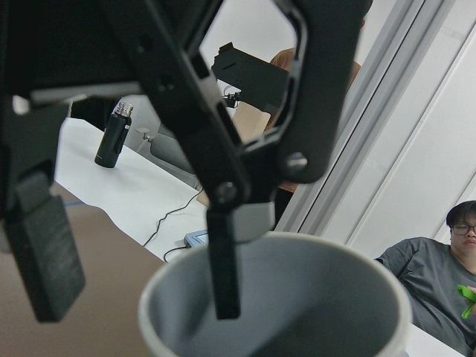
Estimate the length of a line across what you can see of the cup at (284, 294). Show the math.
Real size ≈ 8.6 cm
Endpoints: (142, 294), (405, 294)
Size in the image = 405 - 142 = 263 px
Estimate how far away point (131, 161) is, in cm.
134.8
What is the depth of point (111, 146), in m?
1.152
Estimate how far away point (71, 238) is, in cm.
11.9
